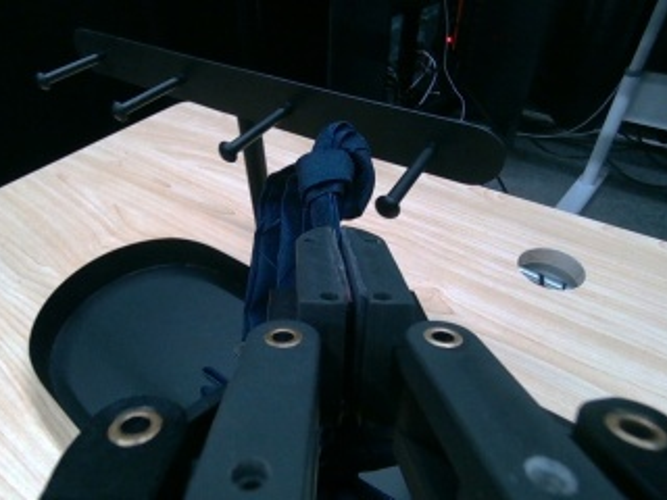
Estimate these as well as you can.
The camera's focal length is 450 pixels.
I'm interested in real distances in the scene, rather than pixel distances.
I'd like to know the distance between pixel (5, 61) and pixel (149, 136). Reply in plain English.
54 cm or so.

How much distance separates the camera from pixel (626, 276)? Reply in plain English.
37 cm, roughly.

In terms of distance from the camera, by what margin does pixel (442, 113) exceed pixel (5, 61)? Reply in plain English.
About 104 cm.

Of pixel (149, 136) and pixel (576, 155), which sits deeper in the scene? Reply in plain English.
Pixel (576, 155) is more distant.

